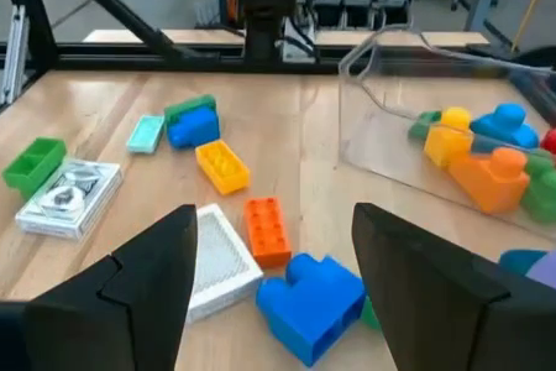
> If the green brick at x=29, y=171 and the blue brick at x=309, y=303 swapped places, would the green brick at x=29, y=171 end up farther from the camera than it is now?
no
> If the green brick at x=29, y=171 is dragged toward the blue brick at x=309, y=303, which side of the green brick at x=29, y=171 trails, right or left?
left
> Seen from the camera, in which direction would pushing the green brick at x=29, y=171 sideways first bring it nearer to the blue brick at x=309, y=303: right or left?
right
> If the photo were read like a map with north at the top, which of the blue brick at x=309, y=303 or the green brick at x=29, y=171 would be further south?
the blue brick
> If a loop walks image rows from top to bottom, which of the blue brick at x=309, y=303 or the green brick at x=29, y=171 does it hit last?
the blue brick
